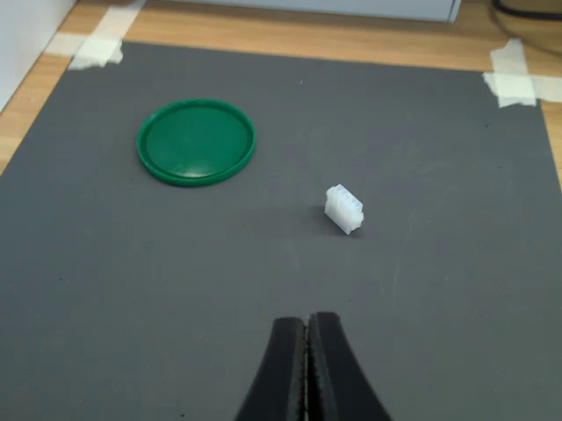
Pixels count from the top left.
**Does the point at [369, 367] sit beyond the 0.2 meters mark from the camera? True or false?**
true

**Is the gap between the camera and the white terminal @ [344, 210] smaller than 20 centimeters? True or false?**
false

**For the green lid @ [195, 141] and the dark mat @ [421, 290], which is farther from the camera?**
the green lid

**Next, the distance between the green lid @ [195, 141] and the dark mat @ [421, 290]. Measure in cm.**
19.7 centimeters

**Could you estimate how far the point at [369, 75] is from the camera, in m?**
0.456 meters

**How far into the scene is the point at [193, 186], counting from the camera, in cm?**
38.1 centimeters

